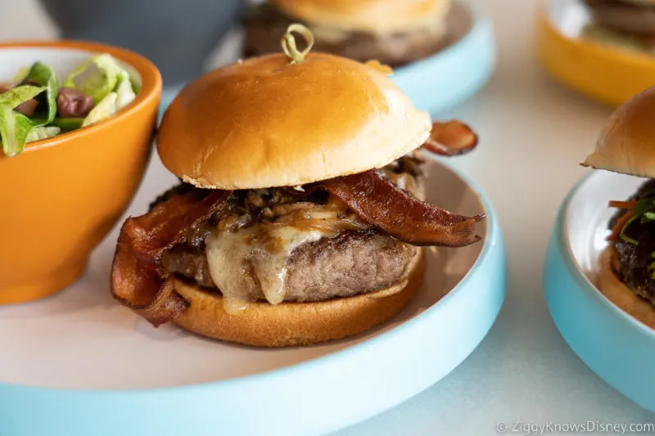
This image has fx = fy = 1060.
Q1. So how long's the sesame-free brioche bun @ [287, 122] (mm)? Tell me briefly.
A1. Judging from the image, the sesame-free brioche bun @ [287, 122] is about 105 millimetres long.

Q2. What distance separates the melted cheese @ [253, 262] from the camera (mm)? Tell me briefly.
A2. Relative to the camera, the melted cheese @ [253, 262] sits at a depth of 421 millimetres.

Q3. What is the longest dimension of the beef patty @ [308, 259] (mm)? Tell me briefly.
A3. End to end, the beef patty @ [308, 259] spans about 101 millimetres.

Q4. Grasp planning: width of the burger @ [287, 203] (mm)? Tell me briefly.
A4. For the burger @ [287, 203], the width is 119 millimetres.

